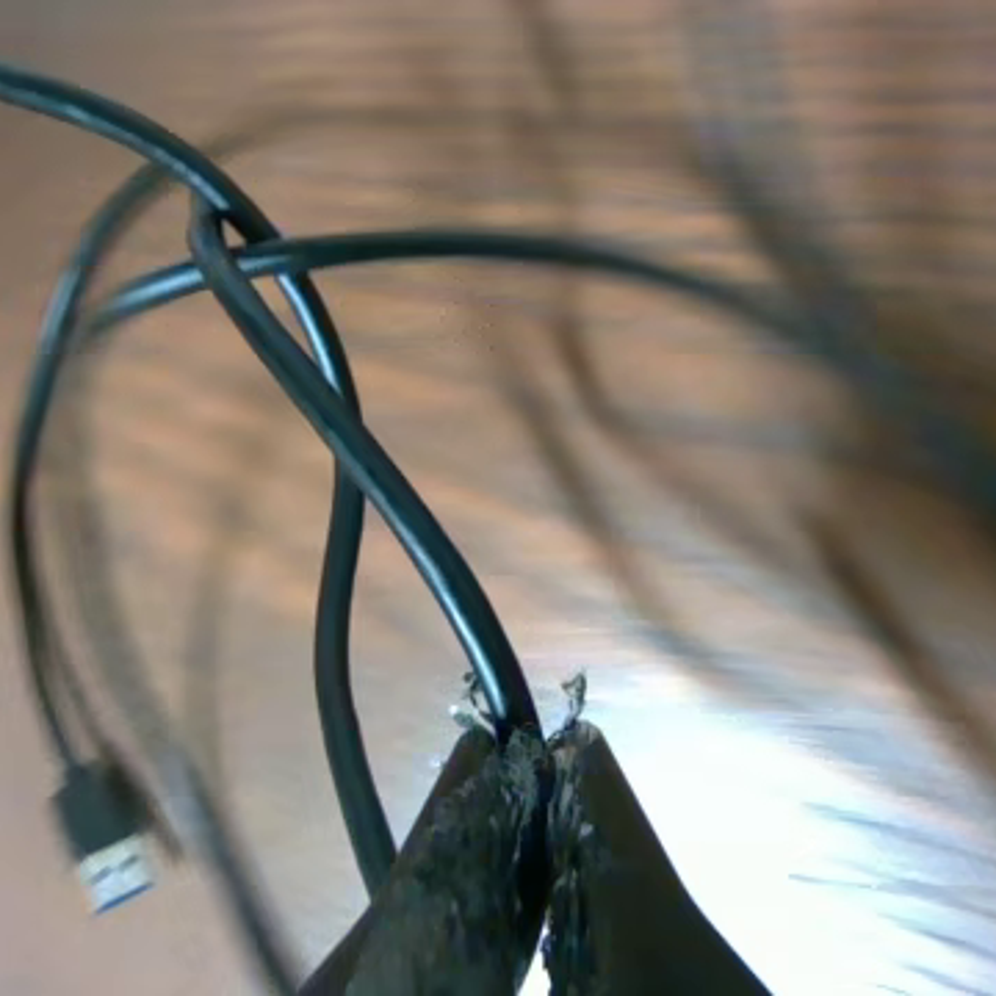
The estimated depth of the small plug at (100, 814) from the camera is 9 inches.
